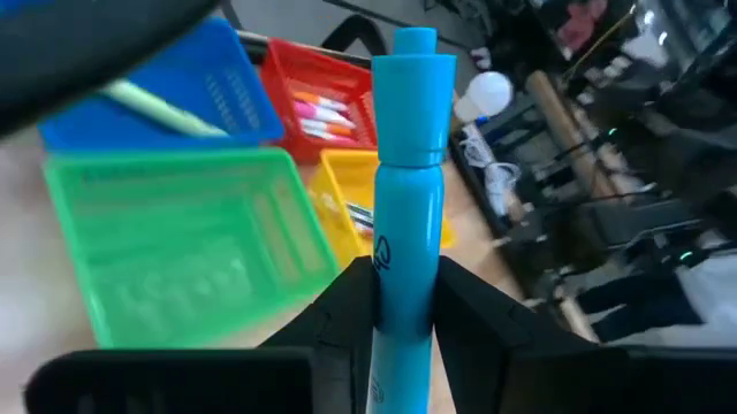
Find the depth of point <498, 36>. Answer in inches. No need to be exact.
149 inches.
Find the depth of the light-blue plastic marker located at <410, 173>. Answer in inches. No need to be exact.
3 inches.
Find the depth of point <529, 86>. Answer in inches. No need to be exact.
68 inches.
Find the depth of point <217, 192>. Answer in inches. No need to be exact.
11 inches.
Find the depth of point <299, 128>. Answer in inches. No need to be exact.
12 inches.
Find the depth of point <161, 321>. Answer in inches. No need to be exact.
9 inches.
